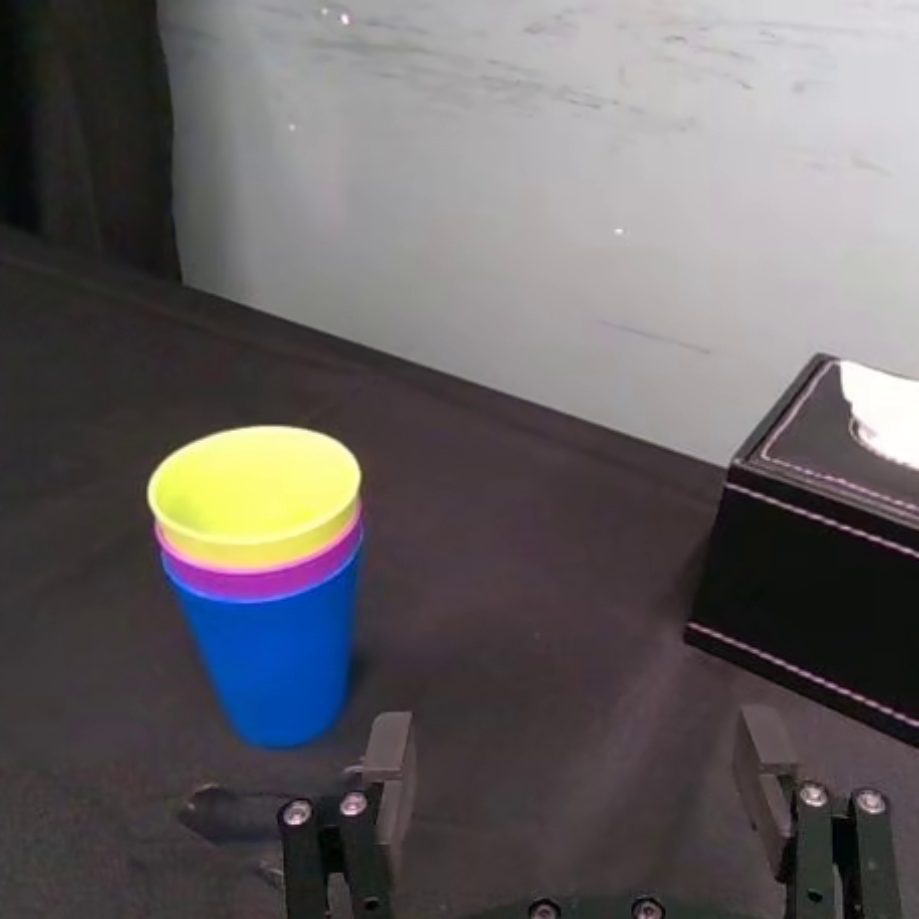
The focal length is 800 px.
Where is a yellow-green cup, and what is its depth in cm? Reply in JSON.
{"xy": [246, 495], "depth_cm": 27.6}
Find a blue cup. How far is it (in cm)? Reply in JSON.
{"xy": [278, 652], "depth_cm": 25.2}
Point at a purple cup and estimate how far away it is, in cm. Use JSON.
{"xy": [286, 580], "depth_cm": 23.6}
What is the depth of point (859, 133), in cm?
57.4
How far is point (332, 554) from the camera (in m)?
0.245
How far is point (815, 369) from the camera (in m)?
0.365
